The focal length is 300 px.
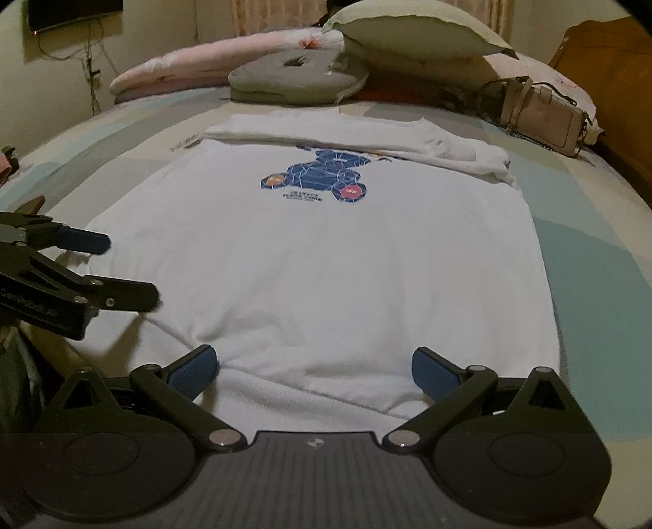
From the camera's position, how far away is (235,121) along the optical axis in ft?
1.458

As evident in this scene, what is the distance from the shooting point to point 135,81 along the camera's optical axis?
933 millimetres

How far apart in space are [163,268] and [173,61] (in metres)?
1.121

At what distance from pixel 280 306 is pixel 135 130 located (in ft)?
2.074

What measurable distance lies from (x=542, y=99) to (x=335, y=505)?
792mm

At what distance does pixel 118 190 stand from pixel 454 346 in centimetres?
38.7

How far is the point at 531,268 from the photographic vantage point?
0.190m

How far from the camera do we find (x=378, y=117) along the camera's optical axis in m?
0.487

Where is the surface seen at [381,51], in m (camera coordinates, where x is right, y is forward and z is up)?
(0.170, 0.599, 0.587)

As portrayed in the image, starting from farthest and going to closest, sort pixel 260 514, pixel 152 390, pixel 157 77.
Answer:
pixel 157 77
pixel 152 390
pixel 260 514

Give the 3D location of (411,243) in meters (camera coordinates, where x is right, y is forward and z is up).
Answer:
(0.071, 0.214, 0.027)

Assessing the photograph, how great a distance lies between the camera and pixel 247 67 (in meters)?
0.591

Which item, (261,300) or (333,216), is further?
(333,216)

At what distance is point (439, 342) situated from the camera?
0.501 feet

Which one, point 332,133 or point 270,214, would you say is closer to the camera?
point 270,214

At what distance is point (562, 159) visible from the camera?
0.438 m

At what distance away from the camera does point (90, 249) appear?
0.689 ft

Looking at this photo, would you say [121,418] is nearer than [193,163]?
Yes

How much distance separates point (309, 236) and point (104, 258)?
173 mm

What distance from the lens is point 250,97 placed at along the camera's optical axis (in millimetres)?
593

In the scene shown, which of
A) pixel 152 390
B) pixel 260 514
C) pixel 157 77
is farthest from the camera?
pixel 157 77

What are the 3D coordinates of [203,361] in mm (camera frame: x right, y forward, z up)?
(-46, 118, -34)

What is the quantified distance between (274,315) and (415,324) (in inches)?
3.10
